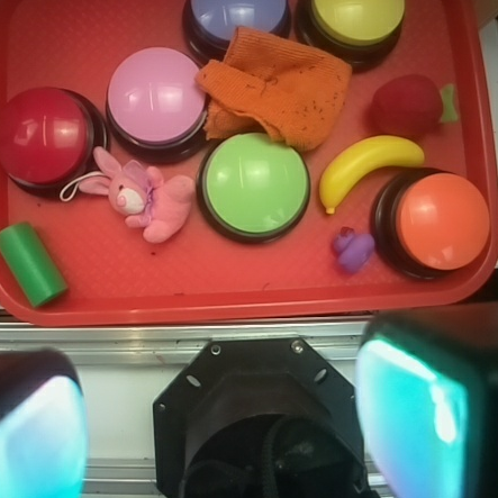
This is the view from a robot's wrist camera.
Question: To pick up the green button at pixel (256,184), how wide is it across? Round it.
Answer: 8cm.

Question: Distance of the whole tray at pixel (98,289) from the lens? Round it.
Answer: 29cm.

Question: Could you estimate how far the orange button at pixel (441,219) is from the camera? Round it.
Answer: 26cm.

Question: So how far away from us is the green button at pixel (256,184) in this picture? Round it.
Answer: 26cm.

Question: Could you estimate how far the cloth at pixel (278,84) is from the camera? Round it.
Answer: 28cm.

